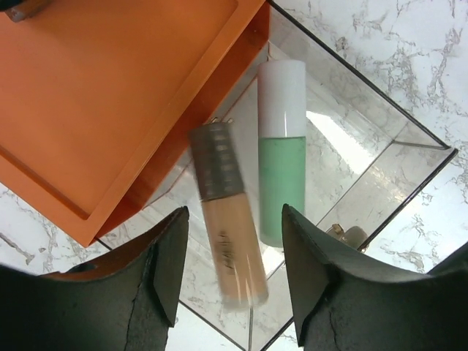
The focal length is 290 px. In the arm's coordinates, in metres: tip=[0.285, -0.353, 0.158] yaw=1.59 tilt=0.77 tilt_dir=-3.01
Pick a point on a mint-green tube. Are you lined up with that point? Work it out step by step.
Mint-green tube: at (281, 155)
Going straight down, the gripper lands at: (241, 199)
Gap right in the picture ≈ 0.025 m
Gap up in the picture ≈ 0.028 m
Picture right, in the arm's axes = (cos(yaw), sin(yaw)) = (cos(1.59), sin(1.59)) = (-0.019, 1.000)
Picture up, in the arm's axes = (-sin(yaw), cos(yaw)) = (-1.000, -0.019)
Move = gap right × picture right + gap up × picture up = 0.025 × (-0.019, 1.000) + 0.028 × (-1.000, -0.019) = (-0.028, 0.024) m
New position = tip + move = (0.285, -0.353) + (-0.028, 0.024) = (0.257, -0.329) m
Length of the move = √((-0.028)² + 0.024²) = 0.037 m
Lined up (within 0.02 m)? 0.037 ≥ 0.02, so no
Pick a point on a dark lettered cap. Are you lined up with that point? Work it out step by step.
Dark lettered cap: at (215, 160)
Going straight down, the gripper lands at: (241, 199)
Gap right in the picture ≈ -0.017 m
Gap up in the picture ≈ 0.024 m
Picture right, in the arm's axes = (cos(yaw), sin(yaw)) = (cos(1.59), sin(1.59)) = (-0.019, 1.000)
Picture up, in the arm's axes = (-sin(yaw), cos(yaw)) = (-1.000, -0.019)
Move = gap right × picture right + gap up × picture up = -0.017 × (-0.019, 1.000) + 0.024 × (-1.000, -0.019) = (-0.024, -0.017) m
New position = tip + move = (0.285, -0.353) + (-0.024, -0.017) = (0.261, -0.370) m
Length of the move = √((-0.024)² + (-0.017)²) = 0.029 m
Lined up (within 0.02 m)? 0.029 ≥ 0.02, so no
